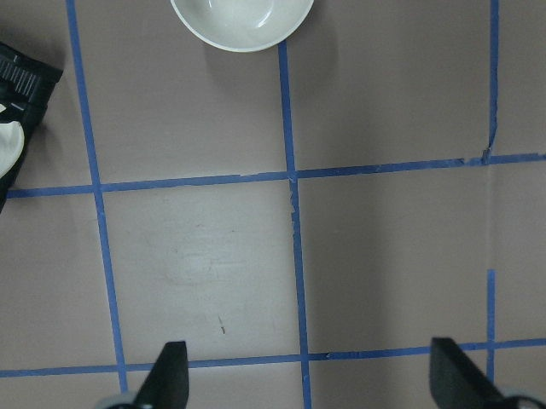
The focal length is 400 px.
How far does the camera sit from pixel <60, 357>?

51.9 cm.

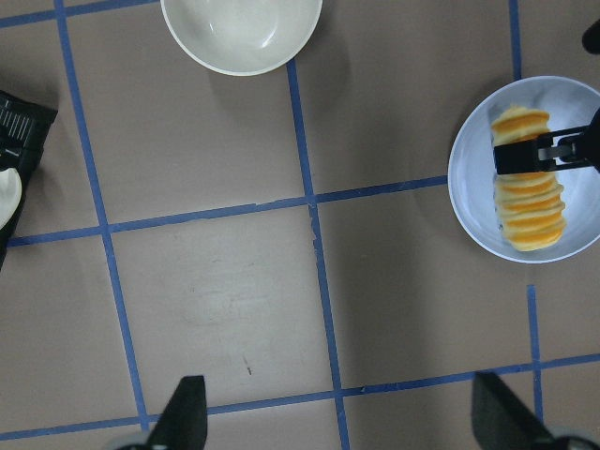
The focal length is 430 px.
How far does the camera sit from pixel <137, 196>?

49.4 cm.

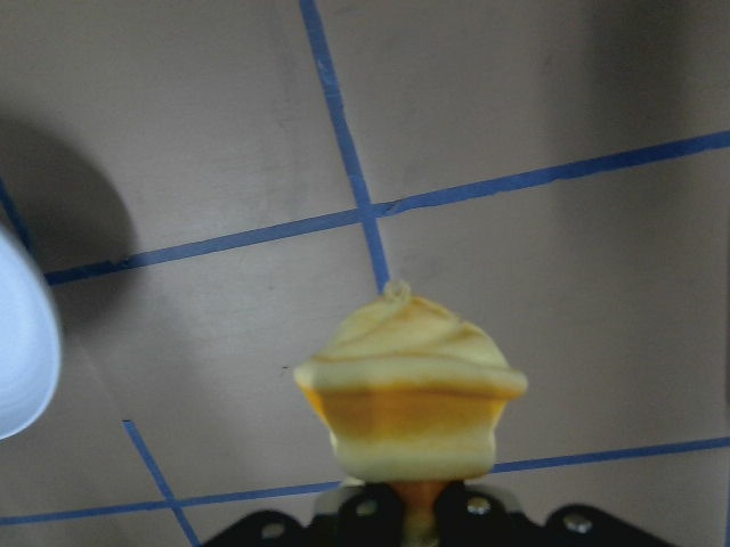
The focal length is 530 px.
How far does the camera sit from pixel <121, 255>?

38.1 cm.

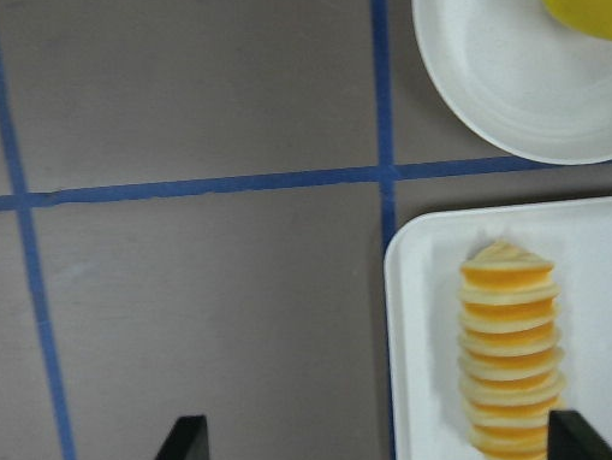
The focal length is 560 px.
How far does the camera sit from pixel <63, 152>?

36.5 cm.

